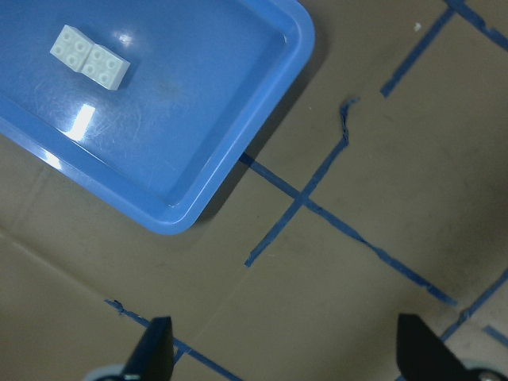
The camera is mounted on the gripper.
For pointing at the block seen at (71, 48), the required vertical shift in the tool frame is up.
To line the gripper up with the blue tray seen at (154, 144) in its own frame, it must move 3.2 inches up.
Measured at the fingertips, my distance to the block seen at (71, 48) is 13.3 inches.
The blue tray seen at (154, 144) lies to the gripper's left.
